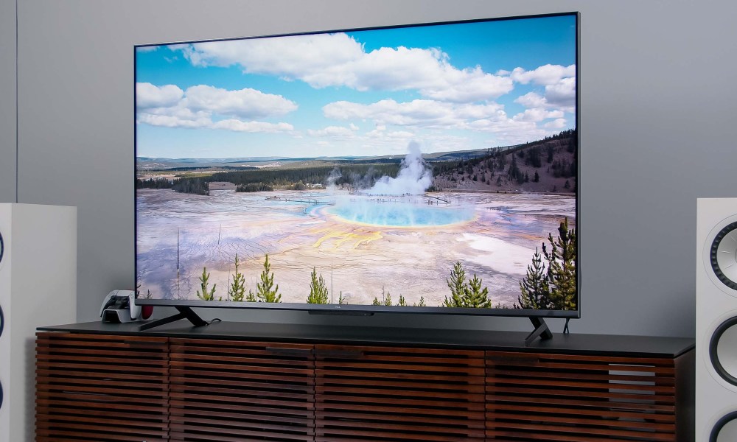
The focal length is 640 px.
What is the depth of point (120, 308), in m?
2.916
